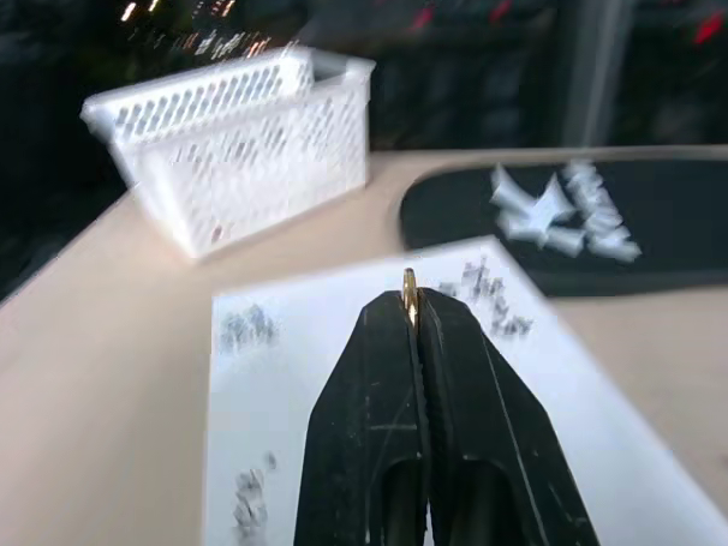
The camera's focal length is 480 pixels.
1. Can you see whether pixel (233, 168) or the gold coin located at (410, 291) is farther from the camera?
Pixel (233, 168)
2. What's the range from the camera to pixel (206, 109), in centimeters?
51.3 cm
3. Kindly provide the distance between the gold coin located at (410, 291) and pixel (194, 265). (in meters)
0.386 m
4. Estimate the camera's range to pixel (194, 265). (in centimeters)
44.1 cm
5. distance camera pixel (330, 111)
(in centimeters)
43.7 cm
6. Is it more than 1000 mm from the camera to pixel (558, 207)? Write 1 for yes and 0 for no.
0
